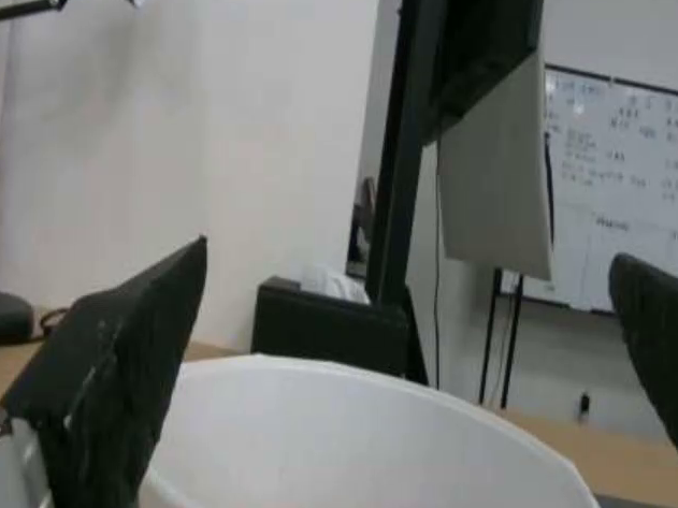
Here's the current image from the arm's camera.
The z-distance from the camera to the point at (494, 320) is 2937 millimetres.
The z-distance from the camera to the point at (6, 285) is 801 millimetres.
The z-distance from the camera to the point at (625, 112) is 2702 millimetres.
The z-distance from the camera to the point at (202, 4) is 788 millimetres.
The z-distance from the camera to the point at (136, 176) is 794 millimetres.
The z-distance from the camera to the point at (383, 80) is 2937 millimetres.
